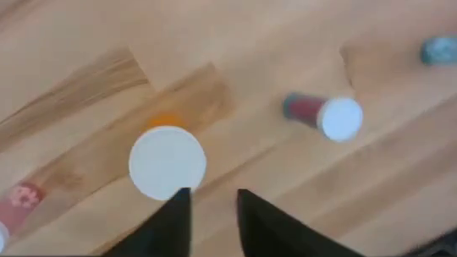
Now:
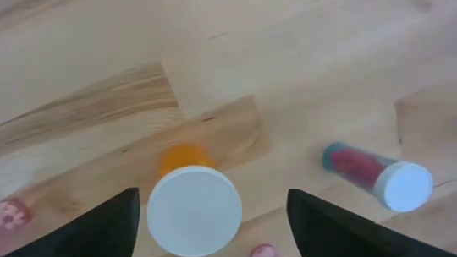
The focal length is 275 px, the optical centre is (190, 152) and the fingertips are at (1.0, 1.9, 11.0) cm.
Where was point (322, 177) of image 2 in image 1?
[284, 125]
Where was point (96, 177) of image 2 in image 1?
[90, 153]
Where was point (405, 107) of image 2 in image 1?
[350, 53]
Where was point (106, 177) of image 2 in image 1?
[99, 152]
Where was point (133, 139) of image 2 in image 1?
[115, 117]
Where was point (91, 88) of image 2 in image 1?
[72, 78]
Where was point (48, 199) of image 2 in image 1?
[55, 178]
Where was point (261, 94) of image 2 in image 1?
[220, 60]
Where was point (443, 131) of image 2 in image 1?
[386, 68]
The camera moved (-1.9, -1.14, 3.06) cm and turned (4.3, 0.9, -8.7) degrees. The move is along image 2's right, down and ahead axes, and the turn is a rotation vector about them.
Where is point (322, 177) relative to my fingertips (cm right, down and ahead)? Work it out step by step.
Same point in image 1: (284, 125)
Lens distortion: small
With the camera's turn undone = (284, 125) rotated by (-4.3, -0.9, 8.7) degrees = (280, 160)
Disparity in x = 280 - 322 = -42 px
Pixels from centre = 280 - 190 = 90 px
Depth = (focal length · move right - pixels from centre · move ahead) / disparity = (275 · (-1.9) - 90 · 3.06) / (-42) = (-522.5 - 275.4) / (-42) = -797.9 / (-42) = 19.0 cm
Right of the camera = (x - centre x) · depth / focal length = (322 - 190) · 19.0 / 275 = 9.1 cm
Down from the camera = (y - centre y) · depth / focal length = (177 - 152) · 19.0 / 275 = 1.7 cm
From the fingertips = (right, down, depth) - fingertips = (9.1, 1.7, 19.0) - (1.0, 1.9, 11.0) = (8.1, -0.2, 8.0) cm
Would the fingertips close on that exact spot? no
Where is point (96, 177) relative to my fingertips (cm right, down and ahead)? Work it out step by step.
Same point in image 1: (90, 153)
Lens distortion: small
With the camera's turn undone = (90, 153) rotated by (-4.3, -0.9, 8.7) degrees = (84, 158)
Disparity in y = 158 - 177 = -19 px
Pixels from centre = 158 - 152 = 6 px
Depth = (focal length · move down - pixels from centre · move ahead) / disparity = (275 · (-1.14) - 6 · 3.06) / (-19) = (-313.5 - 18.36) / (-19) = -331.86 / (-19) = 17.5 cm
Right of the camera = (x - centre x) · depth / focal length = (96 - 190) · 17.5 / 275 = -6.0 cm
Down from the camera = (y - centre y) · depth / focal length = (177 - 152) · 17.5 / 275 = 1.6 cm
From the fingertips = (right, down, depth) - fingertips = (-6.0, 1.6, 17.5) - (1.0, 1.9, 11.0) = (-7.0, -0.3, 6.5) cm
Would the fingertips close on that exact spot? no
